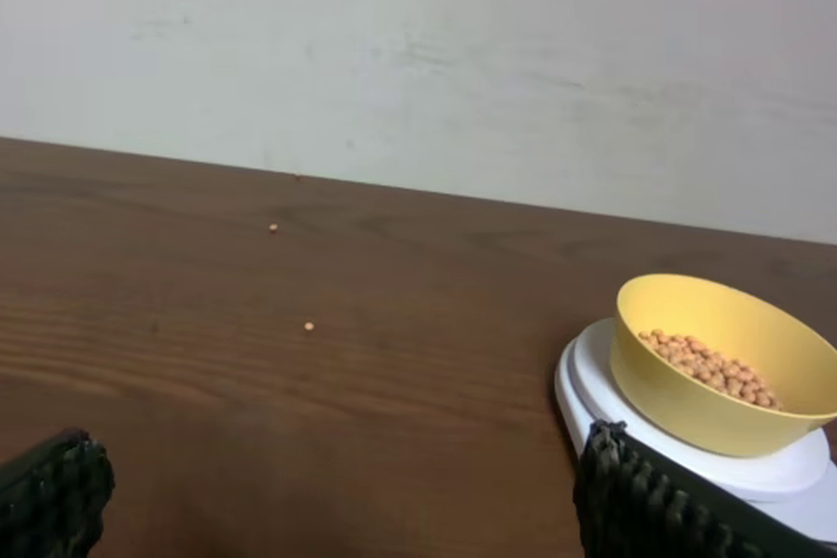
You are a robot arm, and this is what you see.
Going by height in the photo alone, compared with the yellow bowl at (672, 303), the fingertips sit lower.
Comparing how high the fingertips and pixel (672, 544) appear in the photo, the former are higher.
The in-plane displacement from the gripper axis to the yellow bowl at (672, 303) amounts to 0.210 metres to the right and 0.100 metres down.
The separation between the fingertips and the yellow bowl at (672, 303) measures 0.331 metres.
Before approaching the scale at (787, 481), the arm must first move 0.226 metres to the right and 0.146 metres down.
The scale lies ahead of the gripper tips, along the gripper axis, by 0.130 metres.
